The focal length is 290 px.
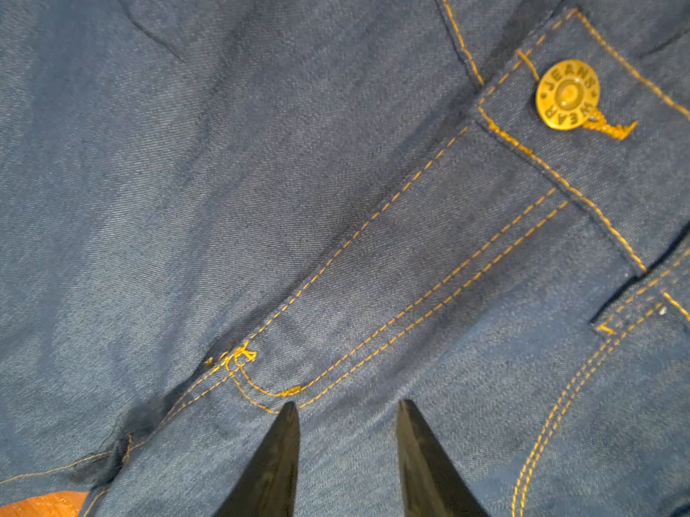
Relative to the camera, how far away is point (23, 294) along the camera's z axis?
0.179 metres

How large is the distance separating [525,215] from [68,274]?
0.235 metres

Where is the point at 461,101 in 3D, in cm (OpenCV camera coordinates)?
(4.4, -5.6, 10.9)

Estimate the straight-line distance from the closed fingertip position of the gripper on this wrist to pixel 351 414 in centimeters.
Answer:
5.8

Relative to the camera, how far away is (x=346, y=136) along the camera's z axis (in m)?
0.120

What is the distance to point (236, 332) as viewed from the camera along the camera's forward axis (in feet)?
0.500

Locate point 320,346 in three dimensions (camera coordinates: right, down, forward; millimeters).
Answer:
(-12, 40, 142)

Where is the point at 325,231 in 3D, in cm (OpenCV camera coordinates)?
(-0.9, -1.2, 13.1)

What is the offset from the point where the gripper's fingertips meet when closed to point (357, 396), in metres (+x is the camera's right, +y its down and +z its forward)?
(0.006, 0.015, 0.049)

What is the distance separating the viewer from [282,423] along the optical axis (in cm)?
8.2

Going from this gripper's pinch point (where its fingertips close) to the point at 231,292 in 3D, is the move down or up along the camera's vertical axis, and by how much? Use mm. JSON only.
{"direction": "up", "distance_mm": 32}

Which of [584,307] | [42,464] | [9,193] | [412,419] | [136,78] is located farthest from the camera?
[42,464]

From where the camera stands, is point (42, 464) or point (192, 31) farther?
point (42, 464)

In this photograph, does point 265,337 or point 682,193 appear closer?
point 682,193

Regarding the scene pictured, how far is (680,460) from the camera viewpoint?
12.3cm

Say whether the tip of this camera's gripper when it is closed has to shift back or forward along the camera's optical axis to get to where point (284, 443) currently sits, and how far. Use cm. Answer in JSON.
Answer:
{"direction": "back", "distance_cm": 2.1}

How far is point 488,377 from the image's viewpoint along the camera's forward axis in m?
0.132

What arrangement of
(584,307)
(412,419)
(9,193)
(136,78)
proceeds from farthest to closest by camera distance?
(9,193)
(136,78)
(584,307)
(412,419)

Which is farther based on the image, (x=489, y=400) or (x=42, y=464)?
(x=42, y=464)

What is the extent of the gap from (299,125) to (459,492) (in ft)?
0.410

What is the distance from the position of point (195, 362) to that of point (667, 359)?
0.218 meters

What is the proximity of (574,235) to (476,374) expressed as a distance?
0.224 ft

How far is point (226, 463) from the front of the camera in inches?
6.35

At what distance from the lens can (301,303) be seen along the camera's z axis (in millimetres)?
140

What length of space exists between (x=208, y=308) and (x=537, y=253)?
0.503ft

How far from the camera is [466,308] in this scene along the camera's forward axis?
12.0 centimetres

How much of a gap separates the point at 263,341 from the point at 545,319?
128mm
